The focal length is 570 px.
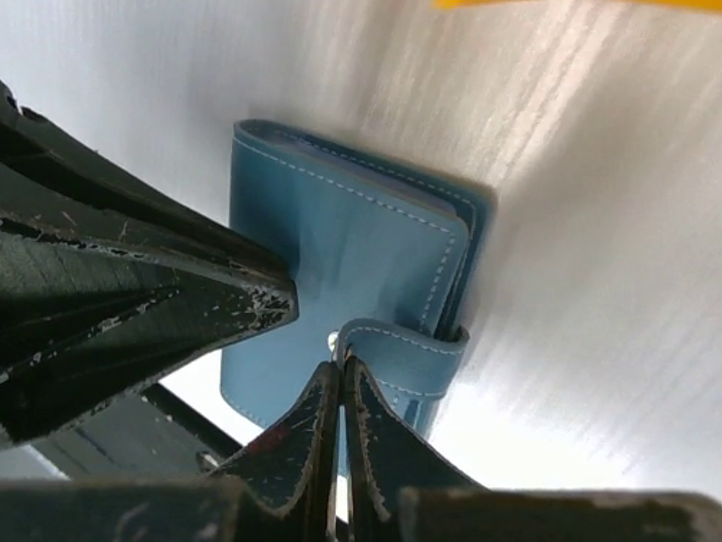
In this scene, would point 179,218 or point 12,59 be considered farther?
point 12,59

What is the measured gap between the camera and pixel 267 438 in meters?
0.09

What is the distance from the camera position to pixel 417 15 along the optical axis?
13.8cm

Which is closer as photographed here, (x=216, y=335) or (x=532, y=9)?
(x=532, y=9)

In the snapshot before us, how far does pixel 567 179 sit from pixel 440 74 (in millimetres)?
40

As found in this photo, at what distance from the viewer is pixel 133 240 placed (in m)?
0.13

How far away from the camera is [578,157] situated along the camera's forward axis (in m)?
0.13

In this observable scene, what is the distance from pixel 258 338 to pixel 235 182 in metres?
0.05

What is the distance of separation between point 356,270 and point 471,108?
0.170ft

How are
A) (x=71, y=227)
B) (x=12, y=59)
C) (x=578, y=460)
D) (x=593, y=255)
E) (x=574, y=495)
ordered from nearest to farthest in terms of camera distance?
1. (x=574, y=495)
2. (x=71, y=227)
3. (x=593, y=255)
4. (x=578, y=460)
5. (x=12, y=59)

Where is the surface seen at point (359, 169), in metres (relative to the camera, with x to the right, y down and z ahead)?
(0.000, -0.027, 0.154)

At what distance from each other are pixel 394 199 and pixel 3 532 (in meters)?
0.12

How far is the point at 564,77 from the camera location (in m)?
0.13

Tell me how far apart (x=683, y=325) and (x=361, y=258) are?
0.08 m

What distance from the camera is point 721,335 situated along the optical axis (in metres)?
0.13

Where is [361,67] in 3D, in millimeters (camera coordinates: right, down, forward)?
(0, -53, 150)

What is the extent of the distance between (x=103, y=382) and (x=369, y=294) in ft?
0.24

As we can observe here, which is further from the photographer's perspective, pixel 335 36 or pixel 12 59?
pixel 12 59

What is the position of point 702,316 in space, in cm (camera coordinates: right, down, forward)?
(8.0, 1.1, 13.2)

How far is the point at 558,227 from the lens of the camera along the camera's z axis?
5.53 inches

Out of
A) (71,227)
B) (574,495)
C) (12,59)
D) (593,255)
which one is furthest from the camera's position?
(12,59)

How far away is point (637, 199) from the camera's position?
0.424ft

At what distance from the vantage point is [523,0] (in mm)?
125
